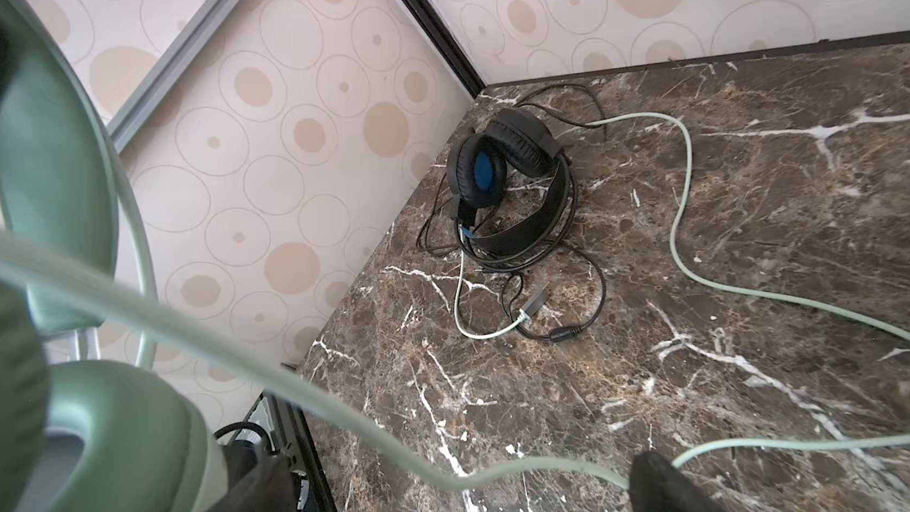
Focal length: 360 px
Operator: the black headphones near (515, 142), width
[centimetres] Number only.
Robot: 17.6
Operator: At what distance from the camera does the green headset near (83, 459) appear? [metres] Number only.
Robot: 0.092
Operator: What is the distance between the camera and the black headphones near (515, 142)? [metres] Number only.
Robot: 0.478
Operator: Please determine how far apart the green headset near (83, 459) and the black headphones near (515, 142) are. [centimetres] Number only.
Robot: 46.5
